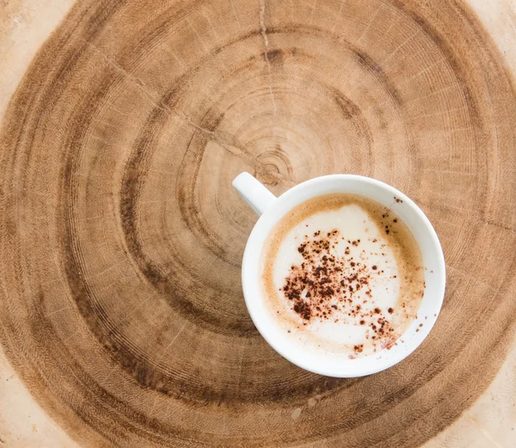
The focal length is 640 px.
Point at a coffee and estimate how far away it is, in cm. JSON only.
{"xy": [343, 274], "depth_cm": 31.0}
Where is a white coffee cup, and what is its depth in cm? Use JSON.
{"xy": [309, 192], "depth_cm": 29.8}
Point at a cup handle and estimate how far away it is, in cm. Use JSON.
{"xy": [253, 193], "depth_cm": 29.4}
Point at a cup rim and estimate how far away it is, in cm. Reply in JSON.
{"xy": [257, 296], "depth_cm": 30.2}
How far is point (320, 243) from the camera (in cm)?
31.0
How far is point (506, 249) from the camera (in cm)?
32.7
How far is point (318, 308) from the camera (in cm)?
31.3
